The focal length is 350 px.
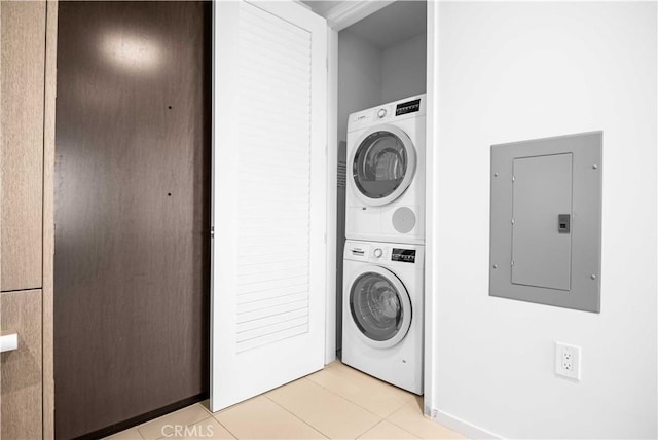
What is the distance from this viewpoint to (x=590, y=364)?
1391 millimetres

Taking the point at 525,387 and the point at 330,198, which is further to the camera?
the point at 330,198

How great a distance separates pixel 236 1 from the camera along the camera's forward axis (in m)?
1.93

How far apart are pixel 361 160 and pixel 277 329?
3.99 feet

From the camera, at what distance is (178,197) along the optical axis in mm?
1888

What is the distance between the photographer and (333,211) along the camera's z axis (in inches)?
102

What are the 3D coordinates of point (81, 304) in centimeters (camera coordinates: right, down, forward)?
(-111, 38, 159)

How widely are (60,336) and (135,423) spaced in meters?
0.59

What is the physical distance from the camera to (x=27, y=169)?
2.22 feet

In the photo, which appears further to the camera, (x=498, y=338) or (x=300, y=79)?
(x=300, y=79)

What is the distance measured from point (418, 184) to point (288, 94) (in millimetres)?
975

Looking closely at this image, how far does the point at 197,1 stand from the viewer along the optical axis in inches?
76.8

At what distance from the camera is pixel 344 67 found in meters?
2.90

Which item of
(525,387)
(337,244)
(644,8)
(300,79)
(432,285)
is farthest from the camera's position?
(337,244)

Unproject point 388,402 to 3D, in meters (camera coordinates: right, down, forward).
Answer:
(0.34, 1.04, 2.02)

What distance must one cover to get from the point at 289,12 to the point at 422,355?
2217 millimetres

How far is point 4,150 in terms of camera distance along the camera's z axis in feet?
2.15

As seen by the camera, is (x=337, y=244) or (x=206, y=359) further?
(x=337, y=244)

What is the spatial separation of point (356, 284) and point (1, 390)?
1918mm

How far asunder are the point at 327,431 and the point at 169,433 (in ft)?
2.50

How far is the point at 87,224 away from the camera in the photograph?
5.26ft

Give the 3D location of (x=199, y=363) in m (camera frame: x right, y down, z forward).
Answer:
(-0.72, 0.80, 1.99)

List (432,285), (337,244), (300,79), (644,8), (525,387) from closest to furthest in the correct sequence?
(644,8)
(525,387)
(432,285)
(300,79)
(337,244)
